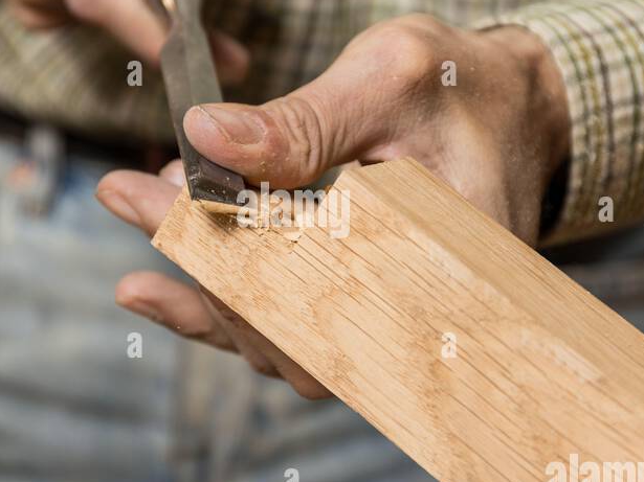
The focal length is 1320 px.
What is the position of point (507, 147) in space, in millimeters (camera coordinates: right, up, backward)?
(53, 27, -381)

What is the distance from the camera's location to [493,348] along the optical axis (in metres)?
0.30

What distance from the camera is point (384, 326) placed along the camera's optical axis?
1.03 feet

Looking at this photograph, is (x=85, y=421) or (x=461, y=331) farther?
(x=85, y=421)

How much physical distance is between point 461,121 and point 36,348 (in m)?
0.29

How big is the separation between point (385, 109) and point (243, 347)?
0.08 m

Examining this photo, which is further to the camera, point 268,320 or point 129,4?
point 129,4

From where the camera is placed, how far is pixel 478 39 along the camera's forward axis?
388 millimetres

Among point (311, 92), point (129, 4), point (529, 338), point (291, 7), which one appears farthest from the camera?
point (291, 7)

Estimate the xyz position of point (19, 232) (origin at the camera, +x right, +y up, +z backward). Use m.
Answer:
(-0.14, 0.00, -0.60)

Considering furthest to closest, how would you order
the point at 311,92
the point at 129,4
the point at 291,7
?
the point at 291,7 → the point at 129,4 → the point at 311,92

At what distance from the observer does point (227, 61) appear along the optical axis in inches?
19.1

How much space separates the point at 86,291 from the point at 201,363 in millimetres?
68

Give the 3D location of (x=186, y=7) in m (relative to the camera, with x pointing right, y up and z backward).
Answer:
(-0.04, 0.08, -0.43)

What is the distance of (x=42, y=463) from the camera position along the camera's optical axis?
1.94 feet

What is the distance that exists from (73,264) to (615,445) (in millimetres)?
347

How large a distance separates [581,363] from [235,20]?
11.6 inches

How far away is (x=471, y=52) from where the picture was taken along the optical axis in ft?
1.25

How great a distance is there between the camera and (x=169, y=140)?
57 centimetres

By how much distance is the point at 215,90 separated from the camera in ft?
1.27

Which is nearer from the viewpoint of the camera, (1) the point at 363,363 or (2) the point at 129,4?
(1) the point at 363,363

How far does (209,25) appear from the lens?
1.71 feet

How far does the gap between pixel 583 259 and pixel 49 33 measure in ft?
0.80
